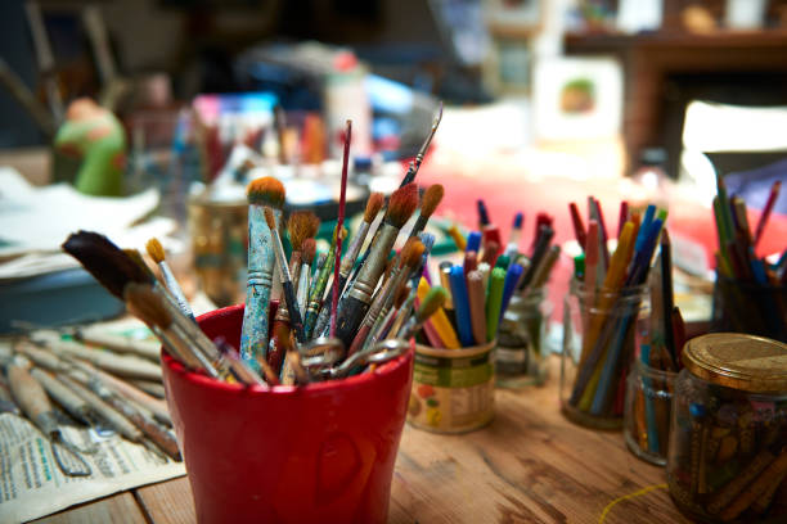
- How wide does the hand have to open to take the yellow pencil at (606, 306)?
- 0.9 centimetres.
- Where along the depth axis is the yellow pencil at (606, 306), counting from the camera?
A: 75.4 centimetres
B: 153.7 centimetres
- A
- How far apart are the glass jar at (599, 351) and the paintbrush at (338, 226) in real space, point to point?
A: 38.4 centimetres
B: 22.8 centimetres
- B
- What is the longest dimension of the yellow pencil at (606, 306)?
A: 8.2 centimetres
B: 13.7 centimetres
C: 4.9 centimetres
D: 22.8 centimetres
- B
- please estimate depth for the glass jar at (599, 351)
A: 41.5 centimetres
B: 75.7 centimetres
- B
